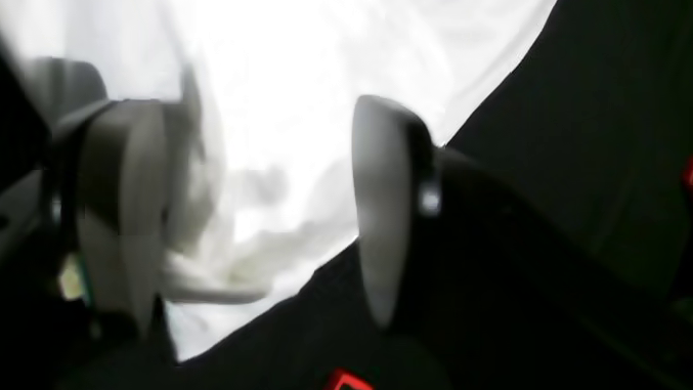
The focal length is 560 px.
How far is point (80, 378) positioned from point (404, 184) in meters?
0.17

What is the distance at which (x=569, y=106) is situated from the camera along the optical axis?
0.42m

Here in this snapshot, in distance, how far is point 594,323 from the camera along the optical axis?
6.4 centimetres

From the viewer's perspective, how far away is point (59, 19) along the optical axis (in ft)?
0.53

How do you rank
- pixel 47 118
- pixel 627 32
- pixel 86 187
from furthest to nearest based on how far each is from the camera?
pixel 627 32, pixel 47 118, pixel 86 187

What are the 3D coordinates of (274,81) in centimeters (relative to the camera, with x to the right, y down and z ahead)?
(-3.0, -4.6, 22.5)

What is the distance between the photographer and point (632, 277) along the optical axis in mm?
532

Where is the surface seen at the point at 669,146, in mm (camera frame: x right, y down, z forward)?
(277, -44, 544)

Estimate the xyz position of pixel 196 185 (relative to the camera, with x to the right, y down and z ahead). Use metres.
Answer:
(-0.057, -0.003, 0.207)

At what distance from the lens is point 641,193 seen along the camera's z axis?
51.7cm

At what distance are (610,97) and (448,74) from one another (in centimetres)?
21.7

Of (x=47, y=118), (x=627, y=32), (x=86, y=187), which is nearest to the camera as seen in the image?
(x=86, y=187)

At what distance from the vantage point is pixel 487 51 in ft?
1.04

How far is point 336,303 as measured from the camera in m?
0.30

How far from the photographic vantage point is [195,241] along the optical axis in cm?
21.4

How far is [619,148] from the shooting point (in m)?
0.48

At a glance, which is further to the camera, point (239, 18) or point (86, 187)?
point (239, 18)

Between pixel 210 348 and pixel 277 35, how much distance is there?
0.445ft

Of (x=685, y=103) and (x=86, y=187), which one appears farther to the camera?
(x=685, y=103)

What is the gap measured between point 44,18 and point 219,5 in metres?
0.07

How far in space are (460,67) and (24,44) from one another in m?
0.21

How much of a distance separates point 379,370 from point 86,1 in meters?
0.25

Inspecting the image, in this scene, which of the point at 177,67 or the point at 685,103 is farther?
the point at 685,103
